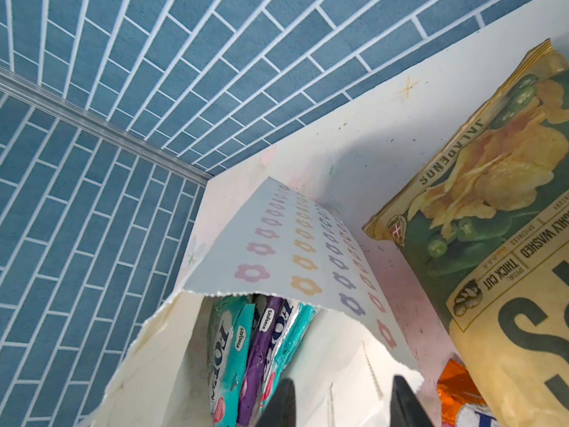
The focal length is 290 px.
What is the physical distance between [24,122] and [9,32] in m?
0.20

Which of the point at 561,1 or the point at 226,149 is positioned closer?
the point at 561,1

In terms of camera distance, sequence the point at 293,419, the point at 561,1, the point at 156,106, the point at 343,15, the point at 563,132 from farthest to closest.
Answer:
1. the point at 156,106
2. the point at 343,15
3. the point at 561,1
4. the point at 563,132
5. the point at 293,419

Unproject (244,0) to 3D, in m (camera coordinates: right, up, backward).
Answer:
(-0.047, 0.261, -0.407)

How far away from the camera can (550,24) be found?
24.8cm

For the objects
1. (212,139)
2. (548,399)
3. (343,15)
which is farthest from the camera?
(212,139)

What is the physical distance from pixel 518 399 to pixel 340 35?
42.8 cm

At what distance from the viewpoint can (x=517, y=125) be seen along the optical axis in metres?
0.17

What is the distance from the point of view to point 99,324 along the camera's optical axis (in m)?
0.75

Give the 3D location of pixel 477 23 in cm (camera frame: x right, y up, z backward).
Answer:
(24.1, 22.2, -32.9)

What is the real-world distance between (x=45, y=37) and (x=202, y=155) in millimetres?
341

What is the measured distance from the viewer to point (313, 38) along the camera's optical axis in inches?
16.63

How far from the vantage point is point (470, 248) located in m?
0.17

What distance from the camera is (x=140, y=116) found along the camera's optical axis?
751mm

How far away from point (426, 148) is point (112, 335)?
0.80m

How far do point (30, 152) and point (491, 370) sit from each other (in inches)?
35.78

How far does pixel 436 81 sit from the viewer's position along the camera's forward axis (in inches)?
13.28

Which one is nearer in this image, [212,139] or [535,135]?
[535,135]

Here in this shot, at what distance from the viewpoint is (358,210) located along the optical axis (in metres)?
0.37

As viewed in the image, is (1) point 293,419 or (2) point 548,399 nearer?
(1) point 293,419

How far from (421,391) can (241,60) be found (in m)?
0.50

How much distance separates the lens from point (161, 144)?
85.0 cm

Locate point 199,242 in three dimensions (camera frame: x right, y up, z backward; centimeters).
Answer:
(-20.5, -7.1, -78.0)
